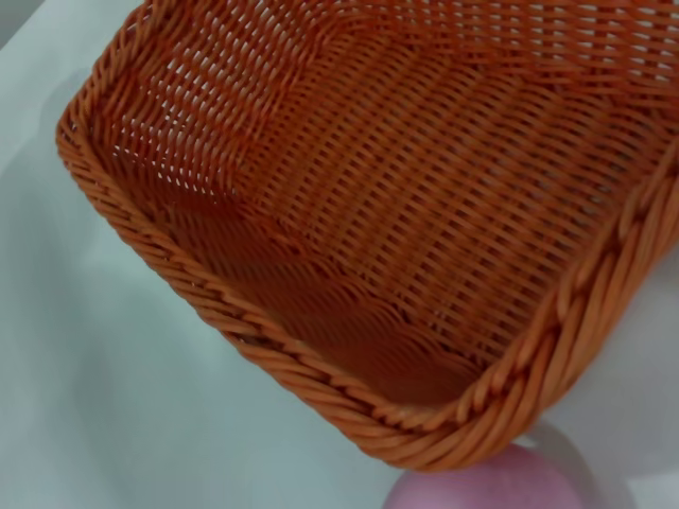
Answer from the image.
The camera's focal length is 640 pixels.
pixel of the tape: not in this picture
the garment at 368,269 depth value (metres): not in view
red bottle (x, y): no red bottle visible
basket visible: yes
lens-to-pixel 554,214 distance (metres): 0.259
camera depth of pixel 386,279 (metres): 0.286
